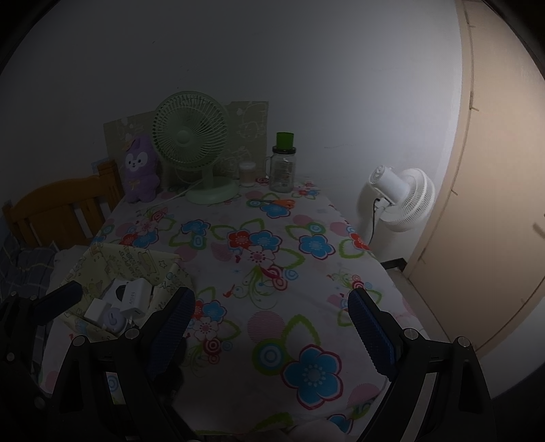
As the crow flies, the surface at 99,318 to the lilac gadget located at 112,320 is 3.9 centimetres.
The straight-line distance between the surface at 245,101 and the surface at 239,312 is 61.9 centimetres.
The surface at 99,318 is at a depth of 23.2 centimetres.
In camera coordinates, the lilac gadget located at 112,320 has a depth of 22.8 centimetres.
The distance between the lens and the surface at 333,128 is 69.2 centimetres.
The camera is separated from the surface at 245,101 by 58.3 centimetres.
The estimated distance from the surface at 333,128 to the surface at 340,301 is 63.6 centimetres.
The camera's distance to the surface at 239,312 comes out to 31.2 centimetres.
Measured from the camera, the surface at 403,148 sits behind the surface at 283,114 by 15.1 centimetres.
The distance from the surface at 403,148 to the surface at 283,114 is 60.2 centimetres.
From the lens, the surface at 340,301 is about 33.1 centimetres away.
